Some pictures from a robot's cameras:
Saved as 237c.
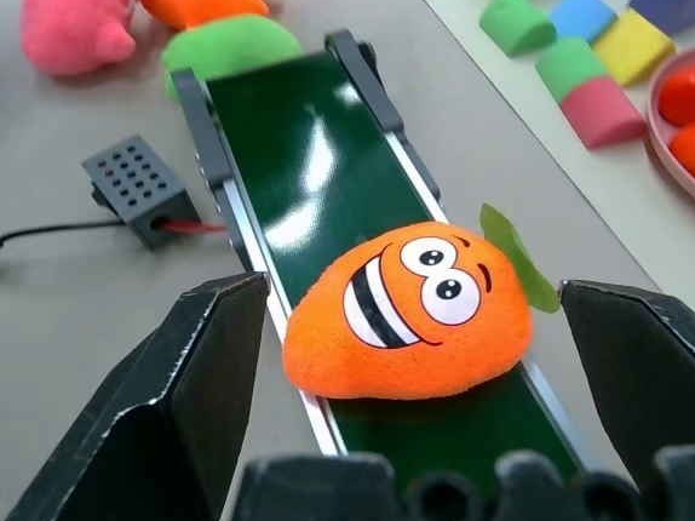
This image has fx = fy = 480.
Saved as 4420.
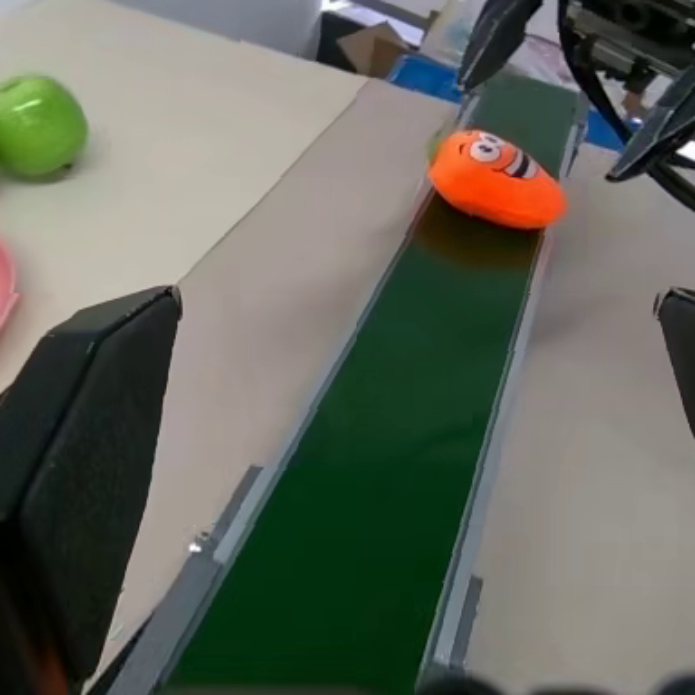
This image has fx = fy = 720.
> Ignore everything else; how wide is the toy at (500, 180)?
approx. 4.8 centimeters
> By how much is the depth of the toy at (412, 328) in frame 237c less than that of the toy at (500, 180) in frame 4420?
25.0 centimeters
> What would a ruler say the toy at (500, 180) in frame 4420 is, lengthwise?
approx. 8.7 centimeters
